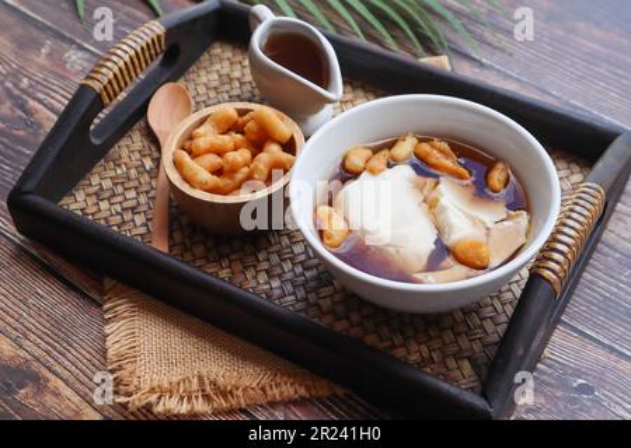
distance the white ceramic pitcher at pixel (289, 81) to the white ceramic bowl at pixel (440, 126) (centimeters): 8.9
the white ceramic bowl at pixel (440, 126)_width (centimeters): 13.7
the white ceramic pitcher at pixel (289, 81) aperture needed (centimeters): 4.7
